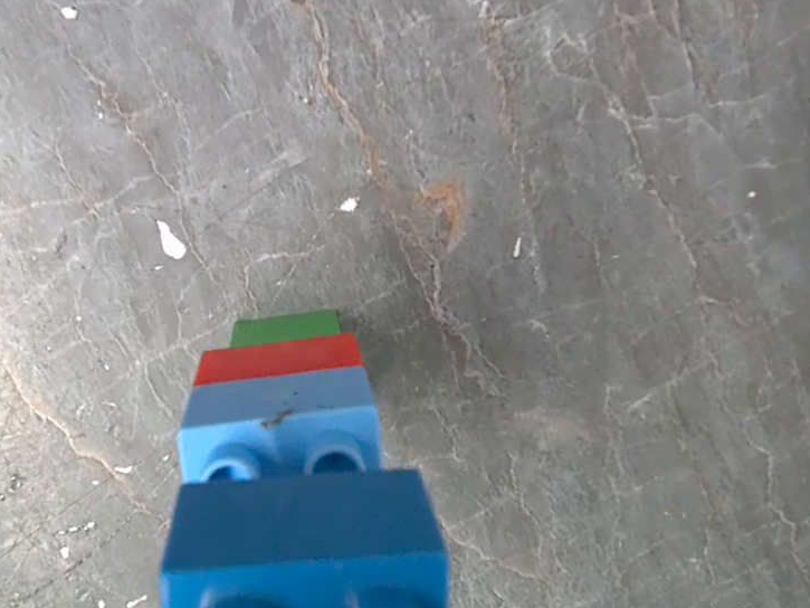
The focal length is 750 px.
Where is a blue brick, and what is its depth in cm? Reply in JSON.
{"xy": [278, 424], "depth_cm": 11.7}
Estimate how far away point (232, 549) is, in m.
0.085
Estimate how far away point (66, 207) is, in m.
0.220
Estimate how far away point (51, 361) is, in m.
0.232
